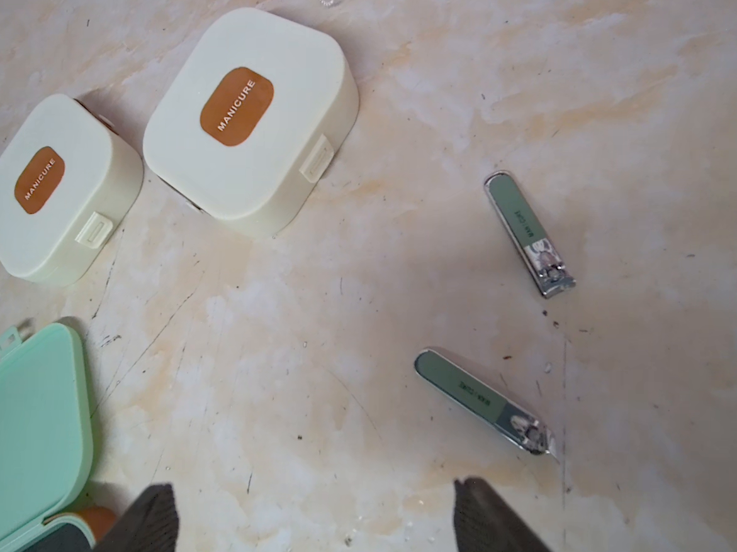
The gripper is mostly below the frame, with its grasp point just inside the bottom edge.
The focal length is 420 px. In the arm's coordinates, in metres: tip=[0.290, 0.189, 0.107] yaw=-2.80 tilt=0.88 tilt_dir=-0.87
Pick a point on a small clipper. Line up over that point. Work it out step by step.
Small clipper: pixel (547, 266)
Going straight down, the gripper lands at: (401, 484)
Offset right in the image ≈ 0.068 m
Offset up in the image ≈ 0.081 m
Image right, in the arm's axes = (cos(yaw), sin(yaw)) = (cos(-2.80), sin(-2.80)) = (-0.942, -0.335)
Image up, in the arm's axes = (-sin(yaw), cos(yaw)) = (0.335, -0.942)
Move = offset right × image right + offset up × image up = 0.068 × (-0.942, -0.335) + 0.081 × (0.335, -0.942) = (-0.037, -0.099) m
Goal = tip + move = (0.290, 0.189) + (-0.037, -0.099) = (0.253, 0.090) m
Distance to move = √((-0.037)² + (-0.099)²) = 0.106 m
Lined up already (within 0.02 m)? 0.106 ≥ 0.02, so no
